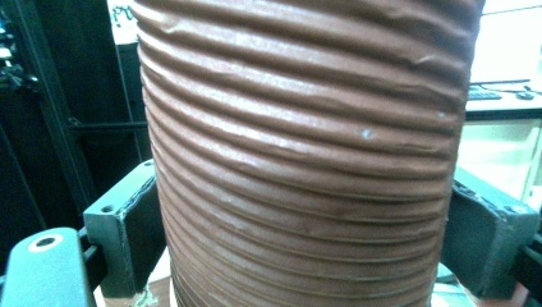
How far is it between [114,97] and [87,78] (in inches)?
5.46

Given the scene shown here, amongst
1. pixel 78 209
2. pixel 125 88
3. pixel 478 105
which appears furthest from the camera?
pixel 78 209

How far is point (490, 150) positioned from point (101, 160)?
189.2cm

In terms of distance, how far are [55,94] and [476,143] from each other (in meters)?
1.97

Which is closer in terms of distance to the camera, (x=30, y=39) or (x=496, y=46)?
(x=30, y=39)

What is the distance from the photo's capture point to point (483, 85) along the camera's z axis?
1.53m

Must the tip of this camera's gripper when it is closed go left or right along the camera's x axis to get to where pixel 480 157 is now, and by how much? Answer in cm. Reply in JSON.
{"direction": "right", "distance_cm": 103.9}

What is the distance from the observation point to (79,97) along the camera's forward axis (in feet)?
4.08

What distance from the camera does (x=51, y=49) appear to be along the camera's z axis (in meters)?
1.19

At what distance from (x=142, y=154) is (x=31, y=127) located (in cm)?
45.7

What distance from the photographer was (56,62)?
3.947ft

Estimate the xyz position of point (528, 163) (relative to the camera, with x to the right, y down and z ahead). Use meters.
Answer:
(1.237, 0.048, 1.322)

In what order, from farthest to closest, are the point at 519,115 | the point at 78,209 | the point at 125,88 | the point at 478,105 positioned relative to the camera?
the point at 78,209
the point at 125,88
the point at 478,105
the point at 519,115

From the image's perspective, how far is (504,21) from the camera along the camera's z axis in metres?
1.42

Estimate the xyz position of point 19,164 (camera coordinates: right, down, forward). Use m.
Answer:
(-1.032, 0.046, 1.137)

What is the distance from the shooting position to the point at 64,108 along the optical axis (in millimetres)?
1240

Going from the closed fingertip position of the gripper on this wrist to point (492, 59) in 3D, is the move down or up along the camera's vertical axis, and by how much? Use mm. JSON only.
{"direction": "up", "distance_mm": 511}

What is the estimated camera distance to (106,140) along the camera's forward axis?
1.28m

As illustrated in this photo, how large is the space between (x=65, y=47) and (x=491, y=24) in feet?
6.74

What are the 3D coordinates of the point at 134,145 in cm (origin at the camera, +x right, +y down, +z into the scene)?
(-62.0, -3.7, 126.9)

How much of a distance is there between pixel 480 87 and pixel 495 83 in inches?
3.11

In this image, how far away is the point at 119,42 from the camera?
115.9cm

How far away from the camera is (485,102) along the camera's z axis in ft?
3.74

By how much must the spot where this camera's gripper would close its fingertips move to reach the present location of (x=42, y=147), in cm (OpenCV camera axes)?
(-101.6, -3.1, 110.8)

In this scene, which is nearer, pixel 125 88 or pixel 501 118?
pixel 501 118

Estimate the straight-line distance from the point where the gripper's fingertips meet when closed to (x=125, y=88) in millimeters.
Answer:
1303

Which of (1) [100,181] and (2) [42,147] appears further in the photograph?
(1) [100,181]
